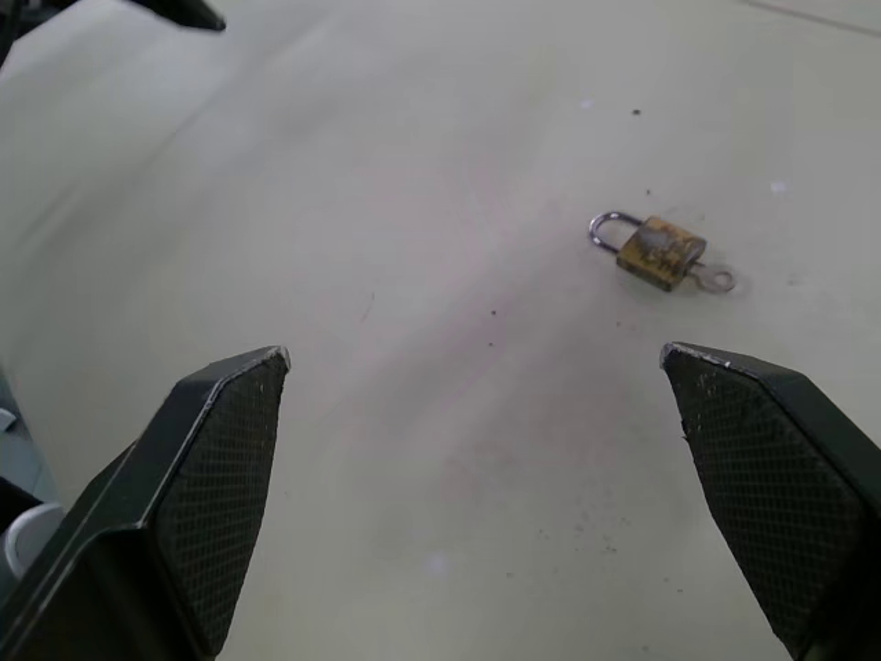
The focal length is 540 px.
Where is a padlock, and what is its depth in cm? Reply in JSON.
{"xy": [662, 254], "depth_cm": 19.0}
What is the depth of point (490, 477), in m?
0.171
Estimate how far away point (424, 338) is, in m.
0.209
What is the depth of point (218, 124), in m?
0.332
